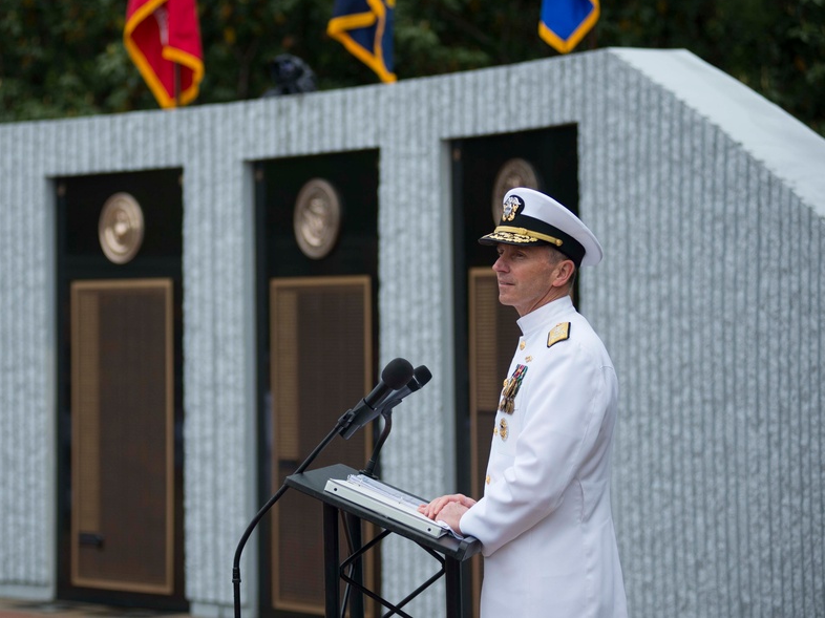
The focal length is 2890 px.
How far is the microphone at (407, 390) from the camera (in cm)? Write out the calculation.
Edges: (380, 412), (428, 368)
Real size across the view ≈ 15.7 cm
Apparent size = √((428 - 380)² + (412 - 368)²) = 65 px
Distance = focal length · real size / apparent size = 2890 · 15.7 / 65 = 698.0 cm
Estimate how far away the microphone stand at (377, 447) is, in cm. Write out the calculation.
Edges: (392, 409), (367, 476)
Real size across the view ≈ 17.7 cm
Apparent size = √((392 - 367)² + (476 - 409)²) = 72 px
Distance = focal length · real size / apparent size = 2890 · 17.7 / 72 = 710.5 cm
